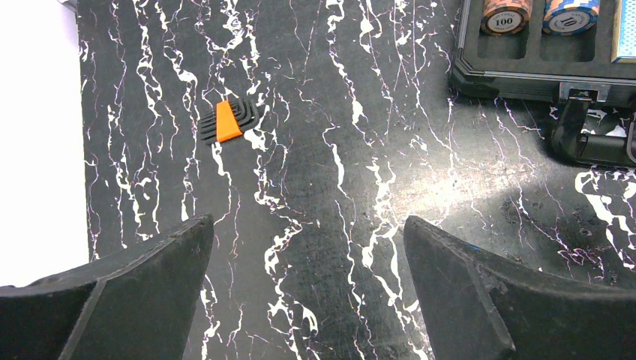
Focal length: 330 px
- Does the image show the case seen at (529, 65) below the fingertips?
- No.
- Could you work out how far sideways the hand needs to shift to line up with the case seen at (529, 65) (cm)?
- 19.6 centimeters right.
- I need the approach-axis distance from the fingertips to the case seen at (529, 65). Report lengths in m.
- 0.182 meters in the pointing direction.
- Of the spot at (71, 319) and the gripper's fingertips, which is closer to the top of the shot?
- The gripper's fingertips are nearer the top of the shot than the spot at (71, 319).
